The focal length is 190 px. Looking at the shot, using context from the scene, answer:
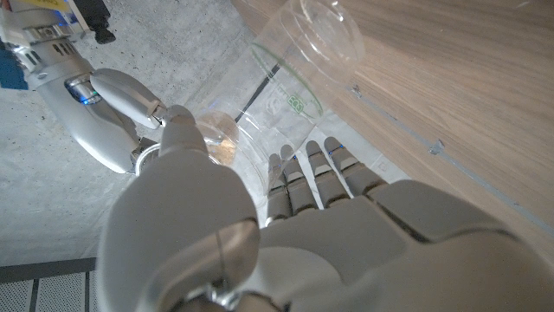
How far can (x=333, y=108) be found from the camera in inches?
26.34

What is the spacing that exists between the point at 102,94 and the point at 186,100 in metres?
0.783

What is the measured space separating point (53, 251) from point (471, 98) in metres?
1.661

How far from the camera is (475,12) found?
0.427 ft

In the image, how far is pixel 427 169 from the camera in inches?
15.61

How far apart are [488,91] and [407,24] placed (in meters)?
0.087

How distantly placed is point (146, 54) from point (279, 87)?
2.696ft

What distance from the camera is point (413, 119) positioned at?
29.5cm

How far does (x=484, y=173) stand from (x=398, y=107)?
0.133 metres

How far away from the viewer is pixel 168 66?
2.523 ft

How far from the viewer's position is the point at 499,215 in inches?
11.78

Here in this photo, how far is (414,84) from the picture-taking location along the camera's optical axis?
0.235m

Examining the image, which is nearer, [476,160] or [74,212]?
[476,160]

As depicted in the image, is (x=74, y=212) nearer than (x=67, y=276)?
Yes

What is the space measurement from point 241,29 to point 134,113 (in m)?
0.809

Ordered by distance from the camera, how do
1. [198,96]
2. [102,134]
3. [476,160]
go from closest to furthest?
[102,134] → [476,160] → [198,96]

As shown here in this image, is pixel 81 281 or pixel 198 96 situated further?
pixel 81 281

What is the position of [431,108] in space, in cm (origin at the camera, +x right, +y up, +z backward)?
(20.0, 6.1, -24.3)

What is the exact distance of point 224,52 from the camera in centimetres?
85.5

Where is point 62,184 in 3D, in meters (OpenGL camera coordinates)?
(-0.908, -0.091, -0.833)

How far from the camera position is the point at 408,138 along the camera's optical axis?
363mm

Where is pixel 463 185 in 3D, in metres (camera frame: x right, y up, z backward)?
(0.319, -0.038, -0.323)

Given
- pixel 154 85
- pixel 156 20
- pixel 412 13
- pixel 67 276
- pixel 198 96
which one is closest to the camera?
pixel 412 13
